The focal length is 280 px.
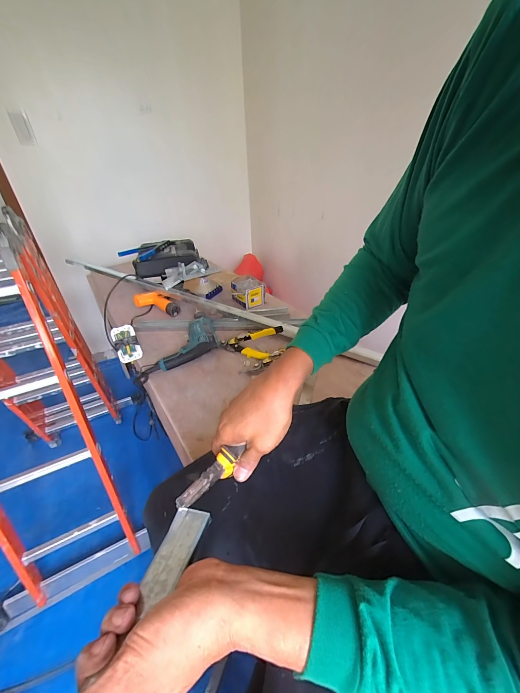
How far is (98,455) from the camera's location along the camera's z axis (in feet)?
3.009

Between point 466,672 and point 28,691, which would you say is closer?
point 466,672

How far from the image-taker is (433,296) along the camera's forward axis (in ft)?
0.805

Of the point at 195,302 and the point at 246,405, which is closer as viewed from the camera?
the point at 246,405

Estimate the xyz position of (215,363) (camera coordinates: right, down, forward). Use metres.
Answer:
(-0.131, 0.048, 0.829)

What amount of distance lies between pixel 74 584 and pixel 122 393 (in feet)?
2.840

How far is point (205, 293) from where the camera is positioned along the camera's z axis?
1.183 meters

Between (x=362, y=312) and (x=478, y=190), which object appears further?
(x=362, y=312)

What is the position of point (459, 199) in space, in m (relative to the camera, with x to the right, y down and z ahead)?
(0.149, -0.110, 0.211)

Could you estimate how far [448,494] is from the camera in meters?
0.242

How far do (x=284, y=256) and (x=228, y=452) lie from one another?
1731 mm

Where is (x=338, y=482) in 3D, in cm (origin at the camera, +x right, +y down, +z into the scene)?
(10.9, 18.8, 39.3)

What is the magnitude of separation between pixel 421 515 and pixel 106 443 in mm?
1557

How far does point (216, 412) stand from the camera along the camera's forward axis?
2.299 feet

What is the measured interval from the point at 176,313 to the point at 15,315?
0.595 metres

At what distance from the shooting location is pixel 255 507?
40.5cm

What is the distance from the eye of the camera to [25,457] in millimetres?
1419

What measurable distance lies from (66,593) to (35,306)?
94.3cm

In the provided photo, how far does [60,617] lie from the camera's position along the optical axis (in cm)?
89.2

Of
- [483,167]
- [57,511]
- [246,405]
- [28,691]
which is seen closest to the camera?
[483,167]

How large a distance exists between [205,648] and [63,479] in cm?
132.6

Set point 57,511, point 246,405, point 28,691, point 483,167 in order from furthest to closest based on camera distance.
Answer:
point 57,511 > point 28,691 > point 246,405 > point 483,167

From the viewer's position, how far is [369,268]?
0.378m
